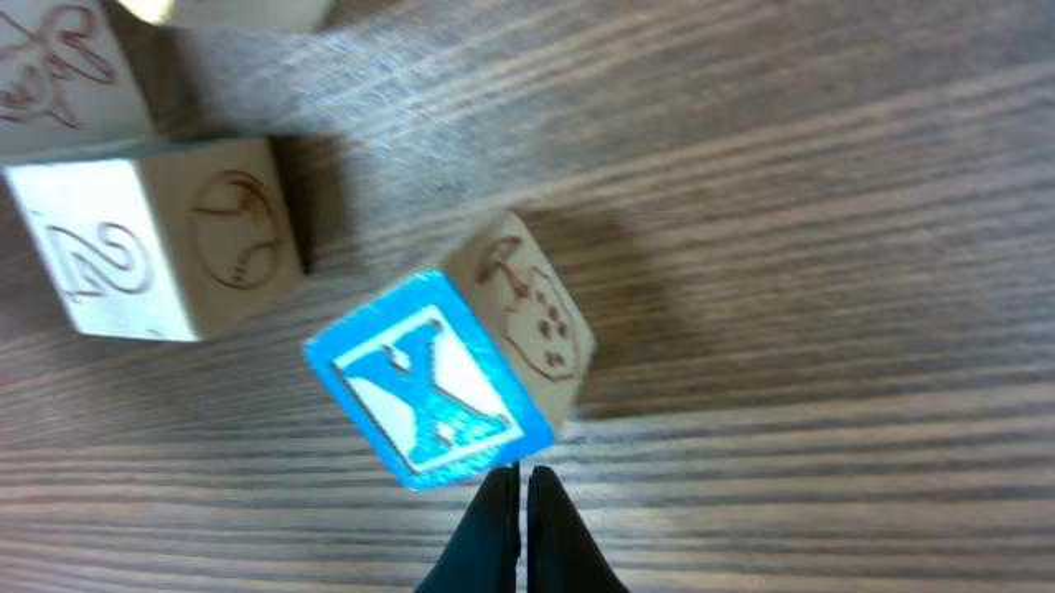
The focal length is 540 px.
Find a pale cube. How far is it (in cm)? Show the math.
Location: (159, 224)
Opposite edges: (145, 154), (168, 339)
Span in pixels = sqrt((168 - 145)^2 + (339 - 154)^2) = 186 px
Physical span ≈ 3.0 cm
Depth = focal length * physical span / span in pixels = 540 * 3.0 / 186 = 8.7 cm
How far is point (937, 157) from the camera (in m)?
0.072
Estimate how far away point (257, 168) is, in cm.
9.7
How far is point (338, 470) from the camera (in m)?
0.135
